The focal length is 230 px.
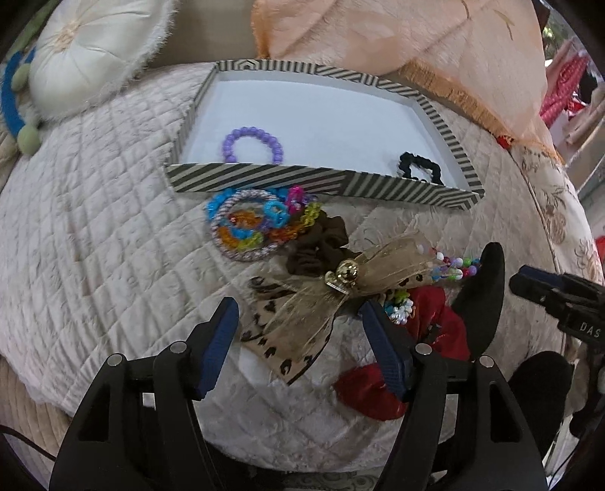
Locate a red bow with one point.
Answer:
[435,325]

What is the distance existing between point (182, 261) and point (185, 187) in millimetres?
66

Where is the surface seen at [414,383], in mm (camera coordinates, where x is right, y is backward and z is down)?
(38, -61, 45)

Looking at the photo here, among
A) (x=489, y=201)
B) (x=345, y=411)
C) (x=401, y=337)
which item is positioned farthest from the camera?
(x=489, y=201)

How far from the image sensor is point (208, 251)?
0.163 meters

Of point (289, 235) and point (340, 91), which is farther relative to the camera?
point (340, 91)

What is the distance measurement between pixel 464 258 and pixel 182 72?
1.698ft

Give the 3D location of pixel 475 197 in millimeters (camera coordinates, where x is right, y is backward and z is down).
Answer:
(197, -204, -56)

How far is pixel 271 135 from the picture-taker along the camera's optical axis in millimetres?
225

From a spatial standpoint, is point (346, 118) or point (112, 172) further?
point (346, 118)

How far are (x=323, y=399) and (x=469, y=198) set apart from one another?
0.806 feet

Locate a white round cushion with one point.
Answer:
[90, 57]

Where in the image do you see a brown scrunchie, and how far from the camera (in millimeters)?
[321,246], 154 millimeters

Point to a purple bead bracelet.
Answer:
[252, 144]

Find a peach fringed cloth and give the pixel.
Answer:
(416,49)

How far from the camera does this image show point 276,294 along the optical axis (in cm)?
13.1

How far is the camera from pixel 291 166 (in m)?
0.165

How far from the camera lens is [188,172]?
0.528ft

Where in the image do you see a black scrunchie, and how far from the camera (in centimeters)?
(418, 167), 24.4 centimeters

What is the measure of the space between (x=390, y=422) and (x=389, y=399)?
40 mm

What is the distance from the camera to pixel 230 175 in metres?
0.170

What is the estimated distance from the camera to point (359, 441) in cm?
12.6

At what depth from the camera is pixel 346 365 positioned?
14.3 centimetres
